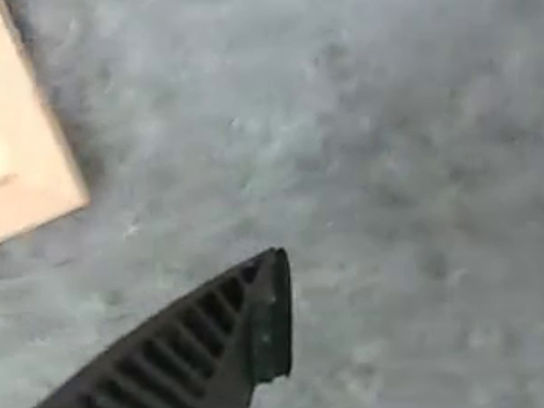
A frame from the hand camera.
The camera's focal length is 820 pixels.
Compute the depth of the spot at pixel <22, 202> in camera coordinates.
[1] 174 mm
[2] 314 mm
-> 1
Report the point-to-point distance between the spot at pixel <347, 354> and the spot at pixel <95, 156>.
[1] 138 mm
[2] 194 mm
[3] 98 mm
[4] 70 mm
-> 4
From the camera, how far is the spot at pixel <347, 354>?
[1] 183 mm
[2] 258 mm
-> 1
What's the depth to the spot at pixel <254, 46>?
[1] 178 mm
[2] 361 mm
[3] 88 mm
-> 1
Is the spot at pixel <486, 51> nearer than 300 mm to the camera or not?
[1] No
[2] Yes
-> 2
